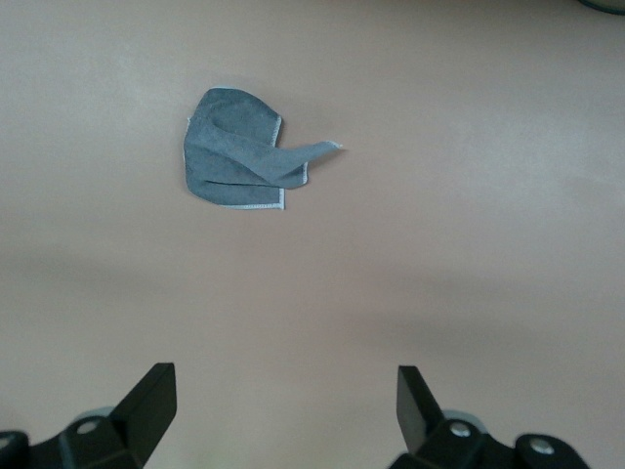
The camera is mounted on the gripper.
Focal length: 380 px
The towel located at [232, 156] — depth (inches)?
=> 20.3 in
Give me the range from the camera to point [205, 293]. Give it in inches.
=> 23.1 in
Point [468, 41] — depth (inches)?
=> 20.7 in
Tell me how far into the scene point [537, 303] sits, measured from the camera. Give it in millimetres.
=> 598 mm
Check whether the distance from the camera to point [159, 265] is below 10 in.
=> no
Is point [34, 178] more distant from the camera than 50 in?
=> no
